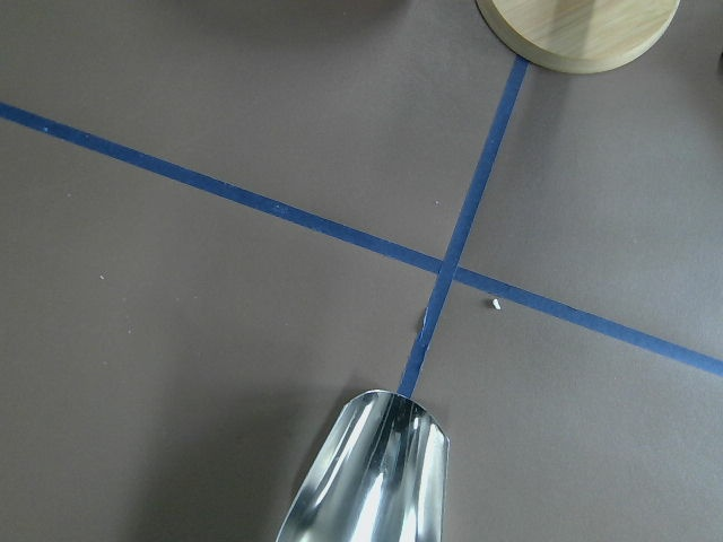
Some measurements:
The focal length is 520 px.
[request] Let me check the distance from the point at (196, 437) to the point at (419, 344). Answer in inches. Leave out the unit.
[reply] 6.2
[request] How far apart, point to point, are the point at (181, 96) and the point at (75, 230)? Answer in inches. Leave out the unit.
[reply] 4.5
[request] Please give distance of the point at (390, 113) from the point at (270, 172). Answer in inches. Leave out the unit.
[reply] 3.6
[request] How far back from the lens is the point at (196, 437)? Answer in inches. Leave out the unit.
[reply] 13.4
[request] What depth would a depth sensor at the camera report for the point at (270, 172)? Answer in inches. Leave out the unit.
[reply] 13.9
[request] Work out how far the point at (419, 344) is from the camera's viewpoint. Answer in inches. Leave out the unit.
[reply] 13.7
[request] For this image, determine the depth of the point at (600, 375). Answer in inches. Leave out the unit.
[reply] 13.8
